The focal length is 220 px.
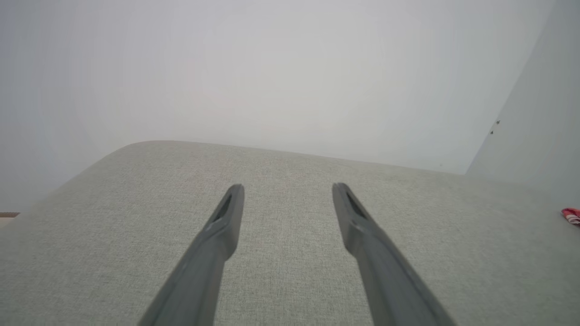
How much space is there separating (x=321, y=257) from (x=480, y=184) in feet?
1.55

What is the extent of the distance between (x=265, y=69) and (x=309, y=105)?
161mm

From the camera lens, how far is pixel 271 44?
0.58 m

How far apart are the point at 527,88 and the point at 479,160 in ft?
0.85

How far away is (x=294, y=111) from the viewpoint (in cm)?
67.0

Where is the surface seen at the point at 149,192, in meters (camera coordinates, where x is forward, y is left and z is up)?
(0.336, 0.213, -0.056)

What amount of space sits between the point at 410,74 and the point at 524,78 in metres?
0.36

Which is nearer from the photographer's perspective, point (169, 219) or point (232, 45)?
point (169, 219)

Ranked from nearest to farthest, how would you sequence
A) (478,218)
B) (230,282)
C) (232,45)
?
(230,282)
(478,218)
(232,45)

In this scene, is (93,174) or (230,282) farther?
(93,174)

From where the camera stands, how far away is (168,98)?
631 millimetres

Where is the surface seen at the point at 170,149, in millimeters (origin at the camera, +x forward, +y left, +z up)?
(484, 260, 13)

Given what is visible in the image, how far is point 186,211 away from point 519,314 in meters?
0.41

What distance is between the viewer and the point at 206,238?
7.6cm

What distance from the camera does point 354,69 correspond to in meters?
0.62

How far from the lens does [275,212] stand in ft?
1.04

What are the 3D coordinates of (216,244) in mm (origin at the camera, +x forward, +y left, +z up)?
(77, 25, -31)

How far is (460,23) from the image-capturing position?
57.8cm

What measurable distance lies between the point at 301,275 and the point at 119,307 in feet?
0.56

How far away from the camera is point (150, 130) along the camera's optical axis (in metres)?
0.67

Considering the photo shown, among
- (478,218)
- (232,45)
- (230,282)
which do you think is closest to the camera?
(230,282)

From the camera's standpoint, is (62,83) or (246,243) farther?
(62,83)

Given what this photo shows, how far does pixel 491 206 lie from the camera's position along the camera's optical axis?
409 mm
